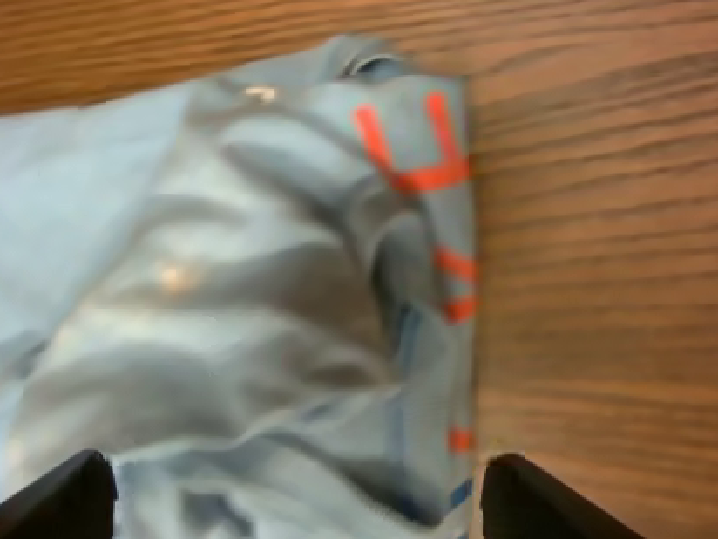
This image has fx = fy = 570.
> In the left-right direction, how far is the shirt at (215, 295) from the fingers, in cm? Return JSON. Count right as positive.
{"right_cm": -2.7}
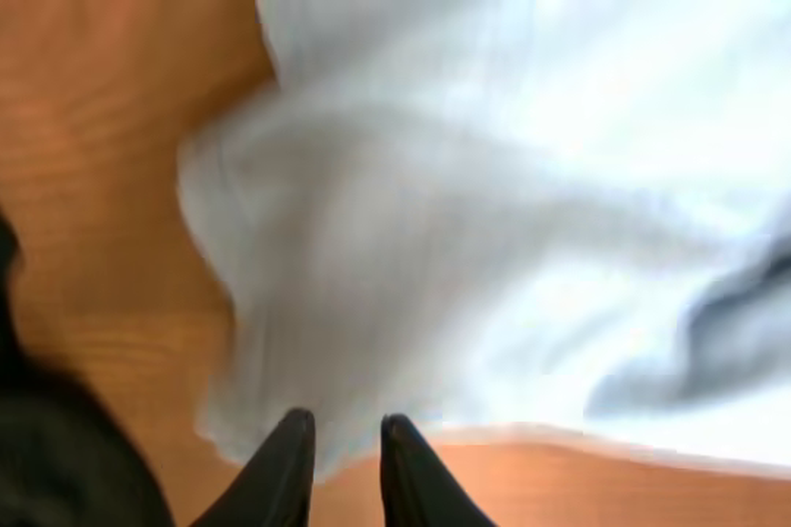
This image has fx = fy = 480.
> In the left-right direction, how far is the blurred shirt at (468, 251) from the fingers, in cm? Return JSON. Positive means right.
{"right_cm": 4.6}
